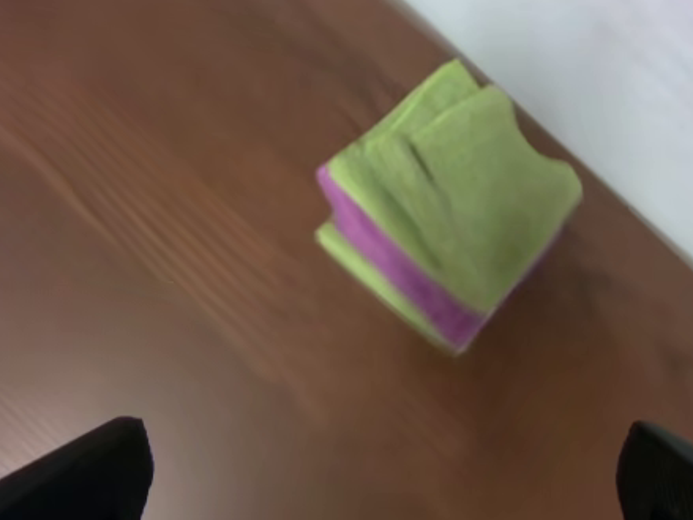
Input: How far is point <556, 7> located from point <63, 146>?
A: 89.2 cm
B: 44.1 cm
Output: B
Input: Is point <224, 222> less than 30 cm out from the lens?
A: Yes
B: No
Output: B
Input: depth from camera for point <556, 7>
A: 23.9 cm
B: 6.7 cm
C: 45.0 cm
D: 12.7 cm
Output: C
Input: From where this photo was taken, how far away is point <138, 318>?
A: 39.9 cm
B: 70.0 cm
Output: A
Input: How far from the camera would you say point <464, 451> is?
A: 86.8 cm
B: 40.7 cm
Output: B
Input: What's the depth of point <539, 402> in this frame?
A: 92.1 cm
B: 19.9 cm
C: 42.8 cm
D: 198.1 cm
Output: C
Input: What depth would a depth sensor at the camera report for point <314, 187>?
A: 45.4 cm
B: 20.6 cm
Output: A
